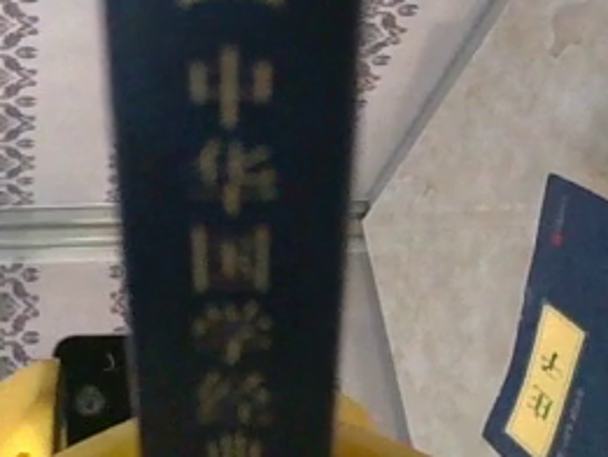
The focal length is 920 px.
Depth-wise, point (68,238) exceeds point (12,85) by 17.5 cm.
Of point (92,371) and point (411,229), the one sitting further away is point (411,229).
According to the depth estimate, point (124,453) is 8.2 cm from the camera.
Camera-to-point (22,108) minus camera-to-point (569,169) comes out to 13.5 cm.
